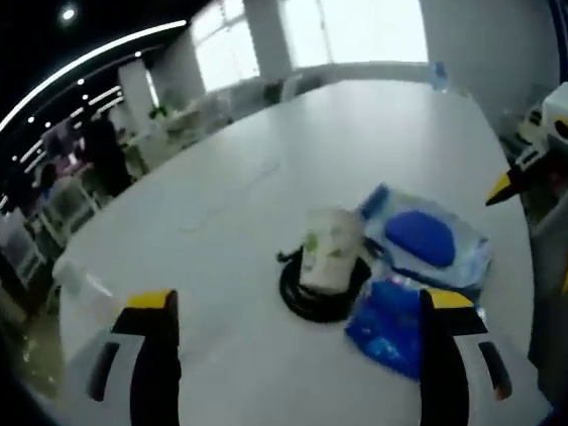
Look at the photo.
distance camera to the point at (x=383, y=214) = 0.3 metres
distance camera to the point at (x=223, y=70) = 3.1 metres
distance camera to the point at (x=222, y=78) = 3.2 metres
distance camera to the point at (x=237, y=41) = 2.6 metres
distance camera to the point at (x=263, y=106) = 2.4 metres
